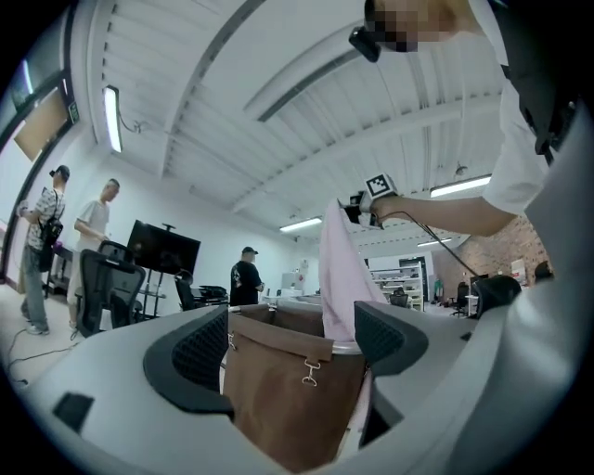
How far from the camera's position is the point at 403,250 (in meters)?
4.270

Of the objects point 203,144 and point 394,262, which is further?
point 394,262

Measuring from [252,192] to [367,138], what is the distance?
2.251 meters

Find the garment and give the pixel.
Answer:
(339,277)

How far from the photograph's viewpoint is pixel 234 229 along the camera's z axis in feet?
11.215

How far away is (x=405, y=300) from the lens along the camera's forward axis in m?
3.114

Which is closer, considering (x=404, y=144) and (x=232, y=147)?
(x=404, y=144)

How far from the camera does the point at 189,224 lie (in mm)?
2617

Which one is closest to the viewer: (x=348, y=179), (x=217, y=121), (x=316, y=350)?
(x=316, y=350)

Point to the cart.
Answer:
[277, 398]

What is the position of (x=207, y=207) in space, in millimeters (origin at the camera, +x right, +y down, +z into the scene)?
(-2074, -657, 2958)

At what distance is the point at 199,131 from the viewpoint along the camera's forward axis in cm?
147.9

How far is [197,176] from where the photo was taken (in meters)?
2.393

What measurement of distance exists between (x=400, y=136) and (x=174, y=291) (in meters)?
4.386

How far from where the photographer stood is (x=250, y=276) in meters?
2.007

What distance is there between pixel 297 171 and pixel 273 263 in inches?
116.79

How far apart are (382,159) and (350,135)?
25.74 inches

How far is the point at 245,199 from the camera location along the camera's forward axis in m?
2.962

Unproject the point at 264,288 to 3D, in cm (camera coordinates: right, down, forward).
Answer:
(-88.4, 156.0, 385.5)
